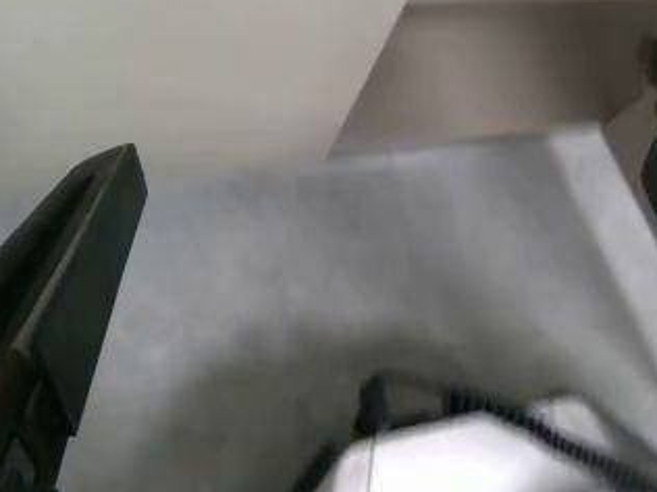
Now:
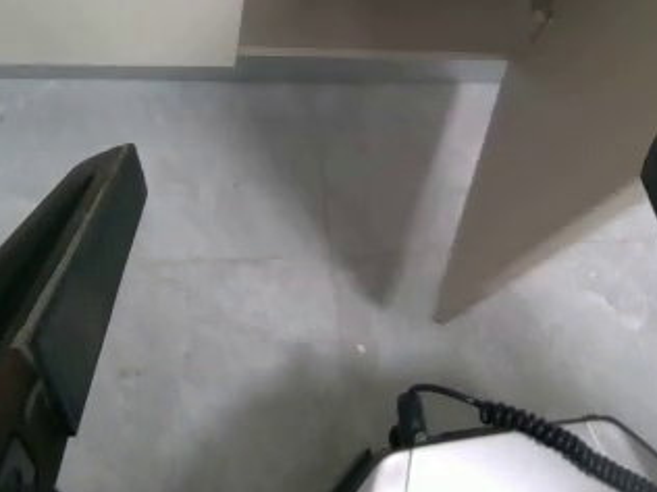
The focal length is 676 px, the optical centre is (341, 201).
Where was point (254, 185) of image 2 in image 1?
[344, 277]
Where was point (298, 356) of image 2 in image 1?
hidden
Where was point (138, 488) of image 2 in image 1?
out of view
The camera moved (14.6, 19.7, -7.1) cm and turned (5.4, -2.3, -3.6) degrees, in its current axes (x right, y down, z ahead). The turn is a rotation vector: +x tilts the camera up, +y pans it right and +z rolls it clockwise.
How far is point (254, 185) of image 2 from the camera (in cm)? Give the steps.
Same point in image 1: (344, 277)
Lens distortion: small
With the camera's turn undone = (344, 277) rotated by (-5.4, 2.3, 3.6) degrees = (365, 343)
Shift in y = 343 - 185 = 158 px
Pixels from centre = 343 - 201 = 142 px
Depth = (focal length * move down - pixels from centre * move ahead) / shift = (676 * 19.7 - 142 * (-7.1)) / 158 = (13317.2 - (-1008.2)) / 158 = 14325.4 / 158 = 90.7 cm
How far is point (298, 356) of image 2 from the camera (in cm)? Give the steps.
Same point in image 1: hidden, so can't triangulate
Depth ~ 82.9 cm
